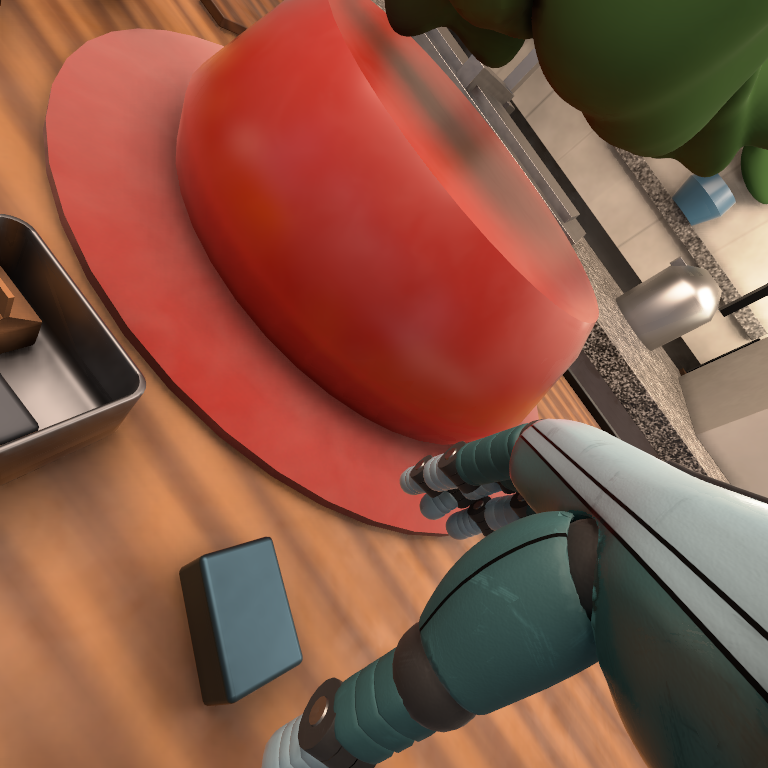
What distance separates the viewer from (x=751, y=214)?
5.801 feet

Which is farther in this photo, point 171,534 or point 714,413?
point 714,413

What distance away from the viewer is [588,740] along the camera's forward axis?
347 mm

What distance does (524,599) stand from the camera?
7.0cm

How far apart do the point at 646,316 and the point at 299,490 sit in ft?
5.76

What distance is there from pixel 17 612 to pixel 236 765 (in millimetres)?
111

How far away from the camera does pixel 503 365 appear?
0.31 meters

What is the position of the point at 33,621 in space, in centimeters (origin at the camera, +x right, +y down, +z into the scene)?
(-13.5, 9.1, 16.4)

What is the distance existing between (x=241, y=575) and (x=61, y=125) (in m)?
0.30

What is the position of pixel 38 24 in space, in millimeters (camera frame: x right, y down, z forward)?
(-257, -268, 317)

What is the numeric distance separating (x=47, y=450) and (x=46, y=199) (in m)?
0.17

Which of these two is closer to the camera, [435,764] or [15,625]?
[15,625]

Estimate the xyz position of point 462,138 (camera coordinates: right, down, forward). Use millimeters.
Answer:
(68, -213, 369)

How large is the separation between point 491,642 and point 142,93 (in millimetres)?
438

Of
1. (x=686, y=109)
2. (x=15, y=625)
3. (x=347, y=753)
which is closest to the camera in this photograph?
(x=347, y=753)

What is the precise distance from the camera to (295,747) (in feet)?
0.31

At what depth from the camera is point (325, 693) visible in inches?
3.82

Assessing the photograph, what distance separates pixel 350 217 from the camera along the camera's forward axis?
0.26 m

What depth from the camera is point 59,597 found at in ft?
0.56

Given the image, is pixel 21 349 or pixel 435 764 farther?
pixel 435 764

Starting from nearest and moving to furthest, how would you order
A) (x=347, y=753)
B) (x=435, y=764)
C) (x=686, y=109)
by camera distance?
(x=347, y=753)
(x=435, y=764)
(x=686, y=109)

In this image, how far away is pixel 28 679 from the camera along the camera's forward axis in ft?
0.51

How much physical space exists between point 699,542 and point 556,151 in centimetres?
236.9
